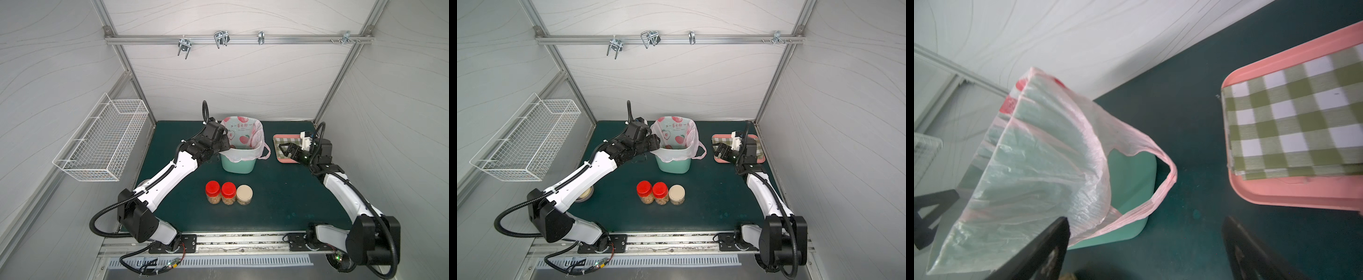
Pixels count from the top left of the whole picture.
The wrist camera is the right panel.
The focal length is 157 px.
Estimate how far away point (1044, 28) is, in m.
0.439
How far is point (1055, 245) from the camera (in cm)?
8.2
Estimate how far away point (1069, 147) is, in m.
0.175
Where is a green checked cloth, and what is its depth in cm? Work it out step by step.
Position in the image: (1293, 121)
Edge pixels: (1292, 66), (1297, 175)
Size in the image = √((1297 − 1292)² + (175 − 66)²) = 109 px
True size ≈ 15.6 cm
Depth = focal length × true size ÷ size in the image = 157 × 15.6 ÷ 109 = 22.5 cm
